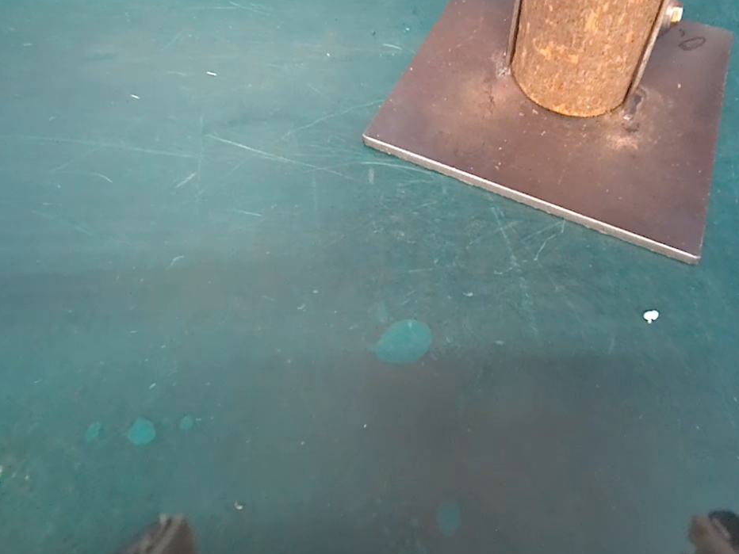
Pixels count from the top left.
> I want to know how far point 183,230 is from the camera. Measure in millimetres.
226 mm
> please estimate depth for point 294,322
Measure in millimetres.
204 mm
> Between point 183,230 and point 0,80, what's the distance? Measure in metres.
0.132 m
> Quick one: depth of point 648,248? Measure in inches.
8.4 in
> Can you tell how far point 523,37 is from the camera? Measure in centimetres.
23.1 cm
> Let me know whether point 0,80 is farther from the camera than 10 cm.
Yes
